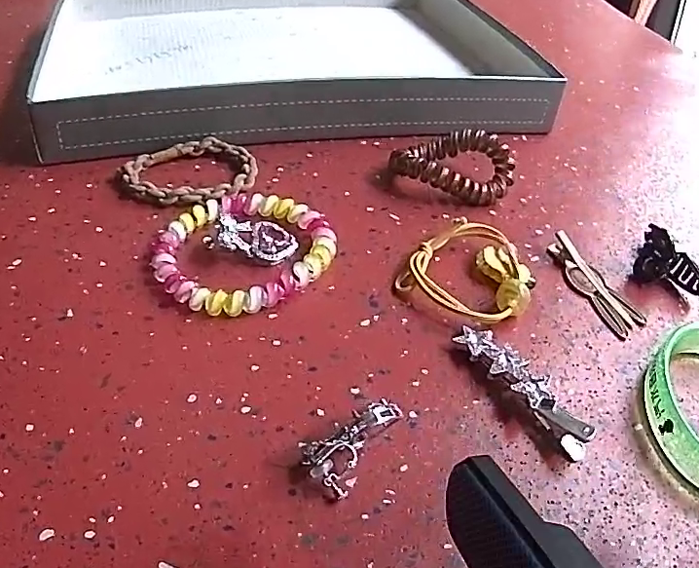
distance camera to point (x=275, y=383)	19 cm
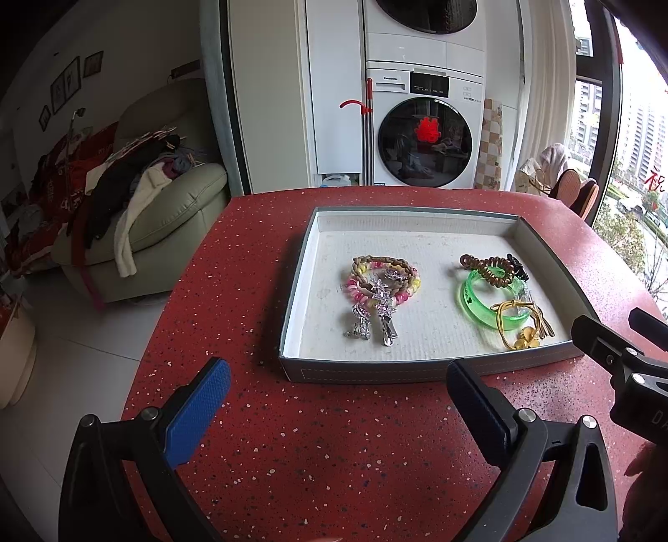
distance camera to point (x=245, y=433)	15 cm
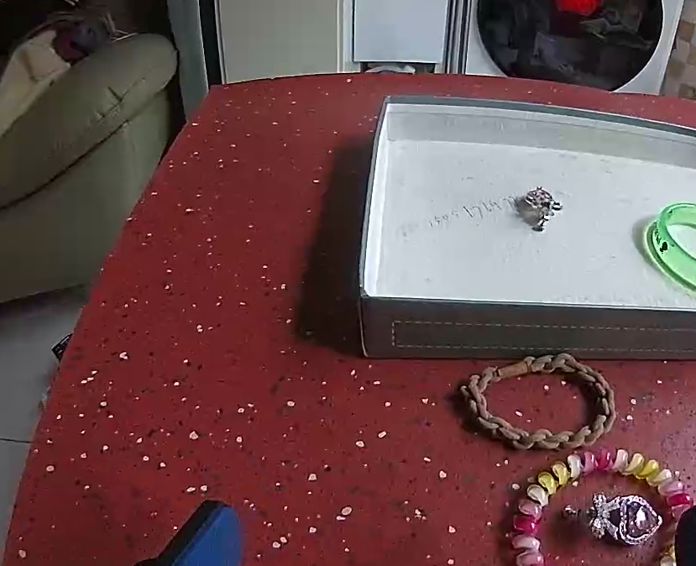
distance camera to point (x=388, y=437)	19 cm
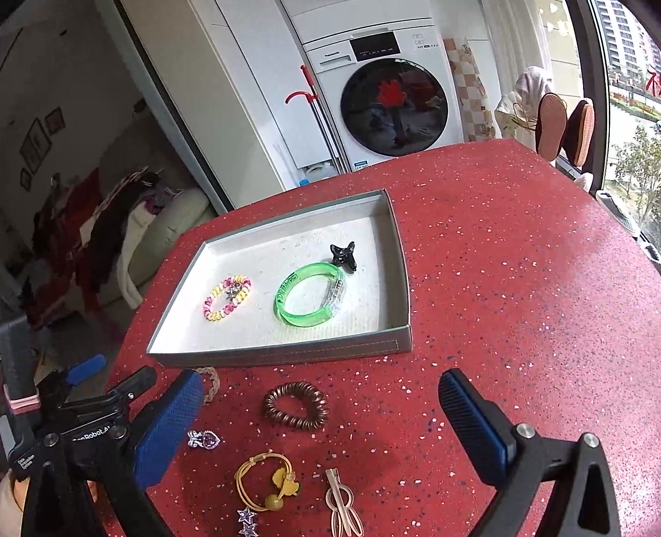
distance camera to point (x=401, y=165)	46 cm
